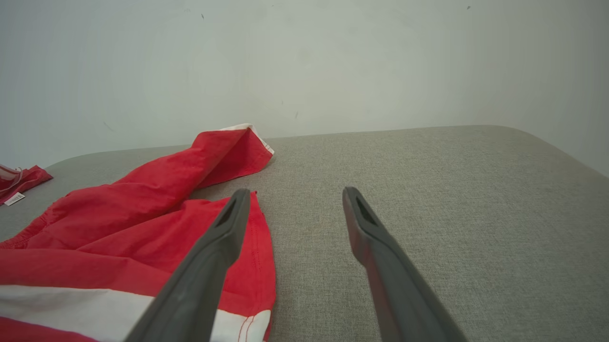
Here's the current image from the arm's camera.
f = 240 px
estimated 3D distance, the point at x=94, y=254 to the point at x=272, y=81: 0.47 m
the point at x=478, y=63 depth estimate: 0.48 m
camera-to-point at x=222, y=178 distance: 0.30 m
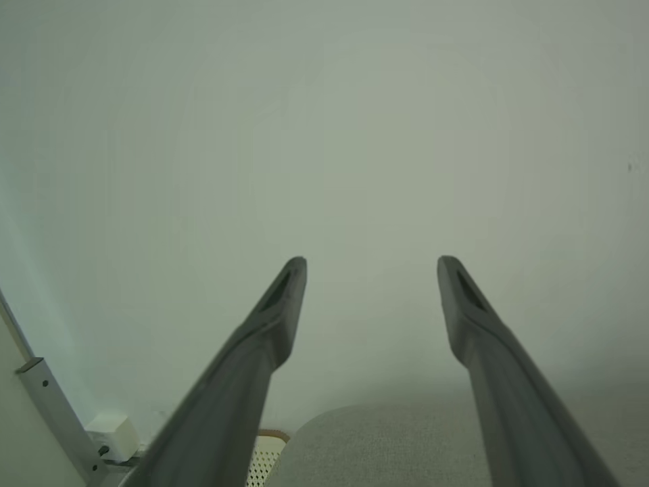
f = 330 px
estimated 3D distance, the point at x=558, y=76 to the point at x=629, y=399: 0.44 m
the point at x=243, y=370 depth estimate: 0.07 m
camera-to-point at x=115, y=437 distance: 0.68 m
